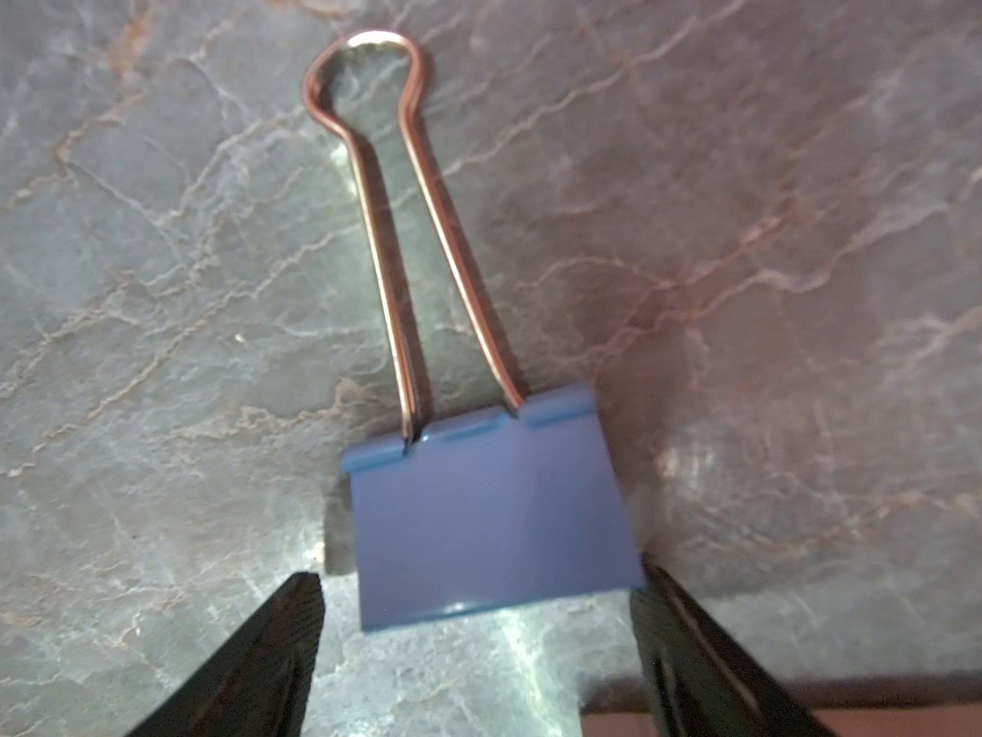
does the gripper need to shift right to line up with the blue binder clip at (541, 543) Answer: Yes
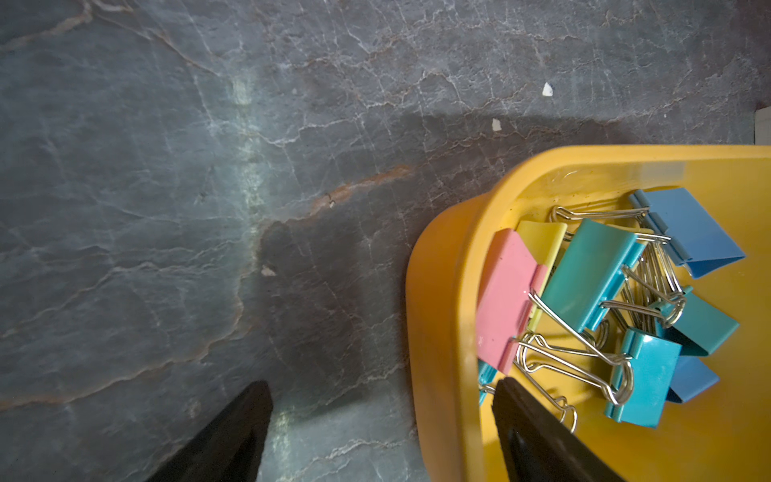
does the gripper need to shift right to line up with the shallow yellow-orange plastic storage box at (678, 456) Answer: Yes
